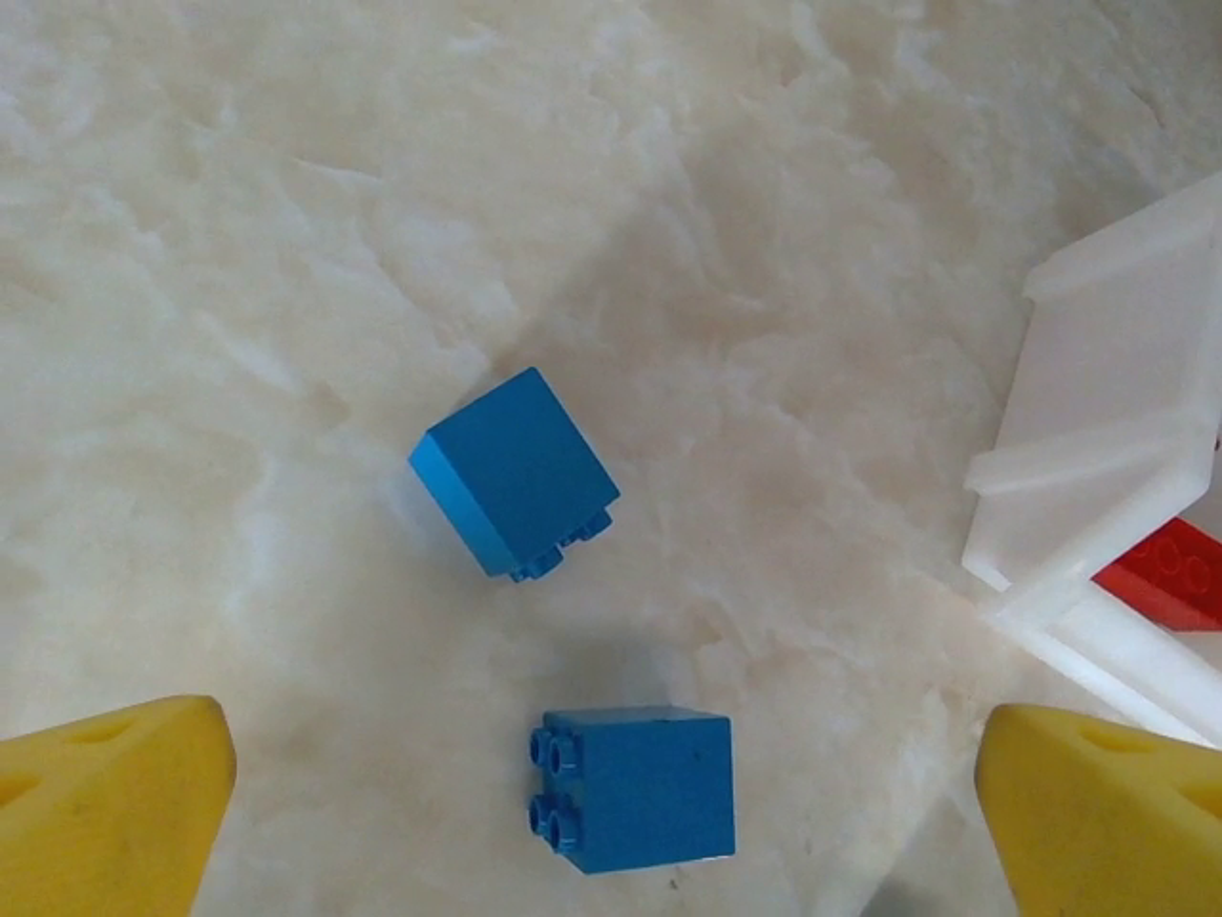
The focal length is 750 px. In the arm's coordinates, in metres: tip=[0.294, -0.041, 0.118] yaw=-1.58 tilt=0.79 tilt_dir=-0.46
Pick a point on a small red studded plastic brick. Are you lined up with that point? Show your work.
Small red studded plastic brick: pixel (1169, 577)
Going straight down, the gripper lands at: (432, 692)
Gap right in the picture ≈ 0.252 m
Gap up in the picture ≈ 0.037 m
Picture right, in the arm's axes = (cos(yaw), sin(yaw)) = (cos(-1.58), sin(-1.58)) = (-0.009, -1.000)
Picture up, in the arm's axes = (-sin(yaw), cos(yaw)) = (1.000, -0.009)
Move = gap right · picture right + gap up · picture up = 0.252 · (-0.009, -1.000) + 0.037 · (1.000, -0.009) = (0.035, -0.252) m
Goal = tip + move = (0.294, -0.041) + (0.035, -0.252) = (0.329, -0.293) m
Length of the move = √(0.035² + (-0.252)²) = 0.254 m
Lined up (within 0.02 m)? 0.254 ≥ 0.02, so no
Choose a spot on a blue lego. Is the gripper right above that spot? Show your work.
Blue lego: pixel (506, 467)
Going straight down, the gripper lands at: (432, 692)
Gap right in the picture ≈ 0.008 m
Gap up in the picture ≈ 0.052 m
Picture right, in the arm's axes = (cos(yaw), sin(yaw)) = (cos(-1.58), sin(-1.58)) = (-0.009, -1.000)
Picture up, in the arm's axes = (-sin(yaw), cos(yaw)) = (1.000, -0.009)
Move = gap right · picture right + gap up · picture up = 0.008 · (-0.009, -1.000) + 0.052 · (1.000, -0.009) = (0.052, -0.008) m
Goal = tip + move = (0.294, -0.041) + (0.052, -0.008) = (0.346, -0.049) m
Length of the move = √(0.052² + (-0.008)²) = 0.053 m
Lined up (within 0.02 m)? 0.053 ≥ 0.02, so no
